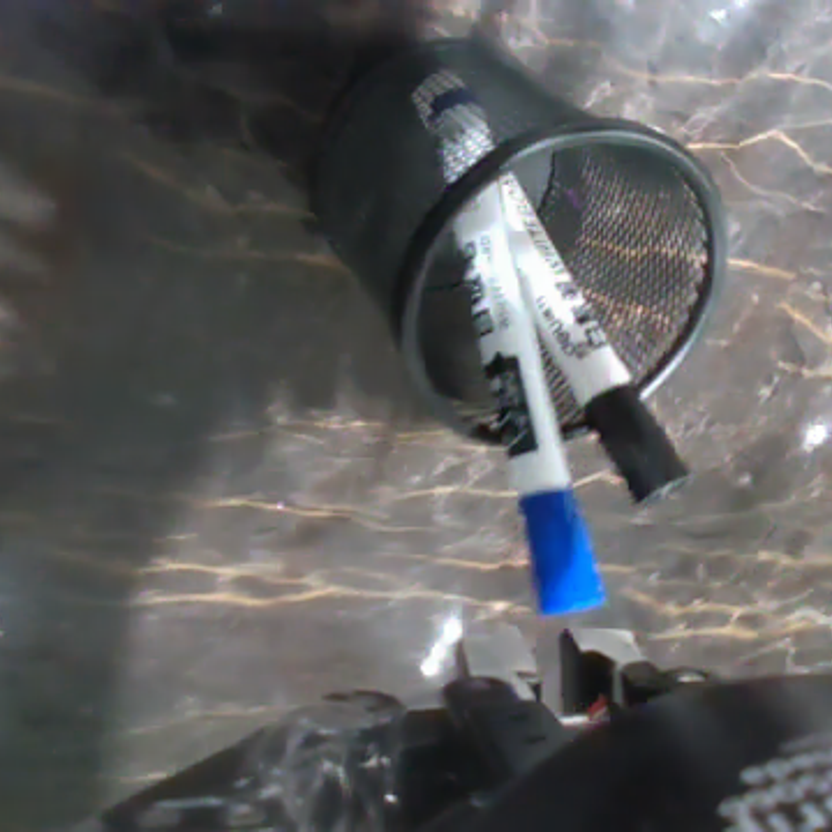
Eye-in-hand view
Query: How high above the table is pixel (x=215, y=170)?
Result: 0.0 cm
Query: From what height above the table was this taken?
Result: 30.3 cm
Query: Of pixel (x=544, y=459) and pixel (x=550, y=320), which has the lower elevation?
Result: pixel (x=550, y=320)
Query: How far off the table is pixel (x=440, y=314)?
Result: 8.7 cm
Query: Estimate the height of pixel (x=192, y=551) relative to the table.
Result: 0.0 cm
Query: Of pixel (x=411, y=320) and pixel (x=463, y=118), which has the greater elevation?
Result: pixel (x=411, y=320)
